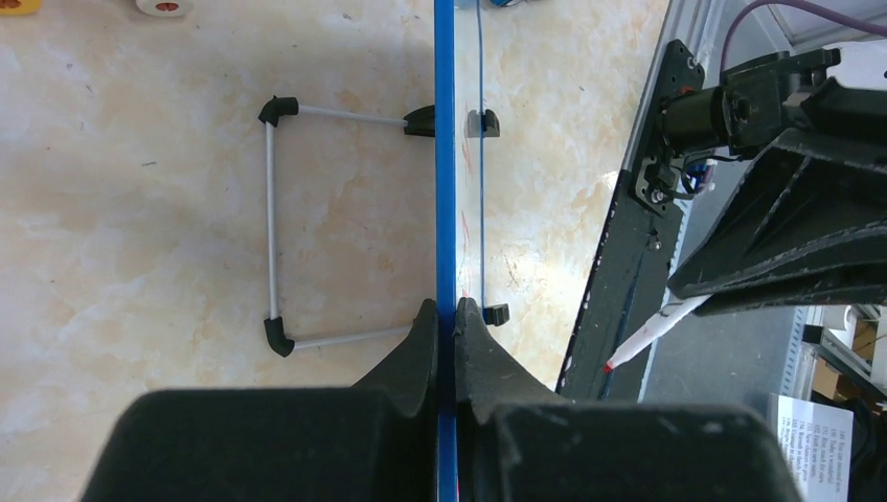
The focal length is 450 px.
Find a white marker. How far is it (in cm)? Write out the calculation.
Location: (673, 313)
Opposite edges: (605, 367), (692, 297)
Size in the image = sqrt((692 - 605)**2 + (367 - 297)**2) = 112 px
Actual size ~ 5.6 cm
Depth = focal length * actual size / size in the image = 450 * 5.6 / 112 = 22.5 cm
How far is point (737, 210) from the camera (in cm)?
20.8
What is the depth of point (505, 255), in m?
0.39
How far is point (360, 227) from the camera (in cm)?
31.2
